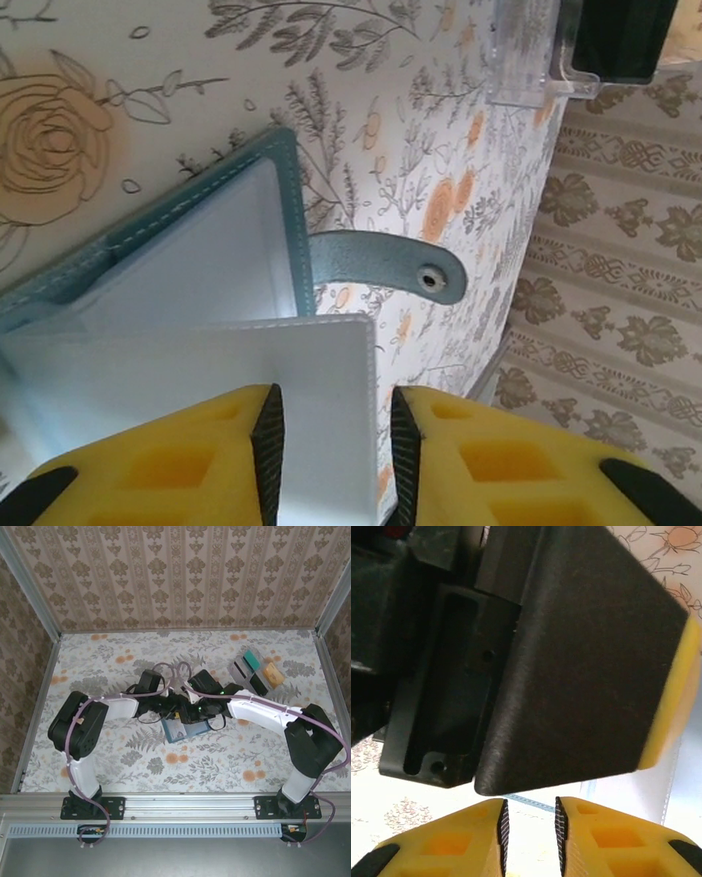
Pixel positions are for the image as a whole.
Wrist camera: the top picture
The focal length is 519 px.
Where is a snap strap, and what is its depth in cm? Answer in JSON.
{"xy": [397, 268], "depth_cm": 16.5}
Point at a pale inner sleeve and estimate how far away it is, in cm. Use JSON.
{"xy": [231, 365], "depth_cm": 9.0}
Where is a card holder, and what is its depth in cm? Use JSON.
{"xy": [98, 265], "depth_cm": 10.0}
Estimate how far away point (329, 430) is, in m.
0.10
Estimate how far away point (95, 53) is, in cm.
9.0
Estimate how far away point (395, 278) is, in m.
0.17
